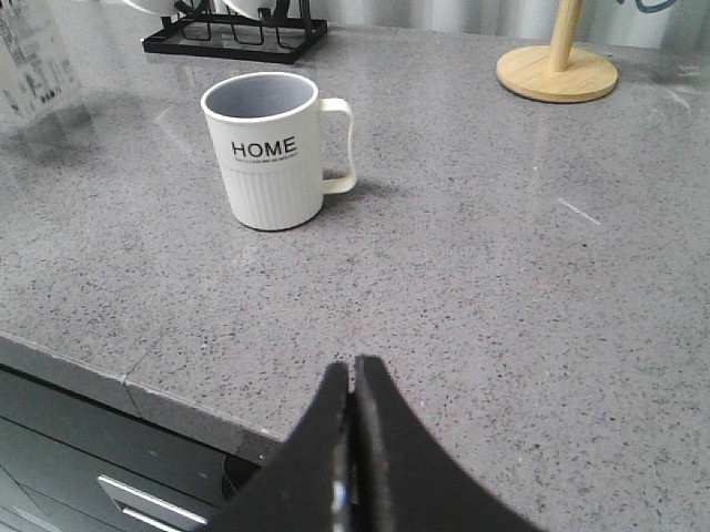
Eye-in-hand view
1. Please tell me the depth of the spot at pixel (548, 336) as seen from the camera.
13.0 inches or so.
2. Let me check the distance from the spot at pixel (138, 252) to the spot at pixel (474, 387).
Roughly 10.4 inches.
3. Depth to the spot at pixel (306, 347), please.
Its depth is about 13.1 inches.
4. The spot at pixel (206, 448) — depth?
Estimated at 14.4 inches.
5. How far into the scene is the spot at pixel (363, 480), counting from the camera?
It's about 3.6 inches away.
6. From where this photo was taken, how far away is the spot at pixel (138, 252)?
It's about 16.3 inches away.
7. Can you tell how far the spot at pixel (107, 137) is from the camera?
Its depth is about 22.0 inches.
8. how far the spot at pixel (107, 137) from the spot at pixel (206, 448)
The distance is about 13.7 inches.
